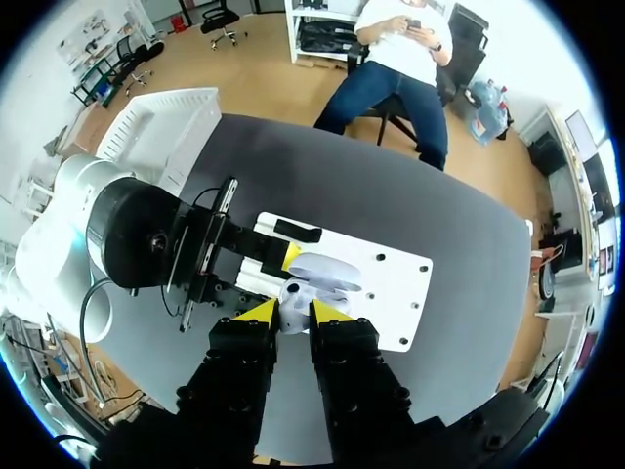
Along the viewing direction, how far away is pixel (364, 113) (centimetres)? 115.1 centimetres
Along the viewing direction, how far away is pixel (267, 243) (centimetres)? 14.5 centimetres
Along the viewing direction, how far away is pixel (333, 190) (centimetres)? 33.7 centimetres
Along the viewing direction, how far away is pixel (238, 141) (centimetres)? 37.2 centimetres
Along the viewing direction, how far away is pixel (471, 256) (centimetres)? 29.5 centimetres
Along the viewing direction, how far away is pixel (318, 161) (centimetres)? 35.1 centimetres
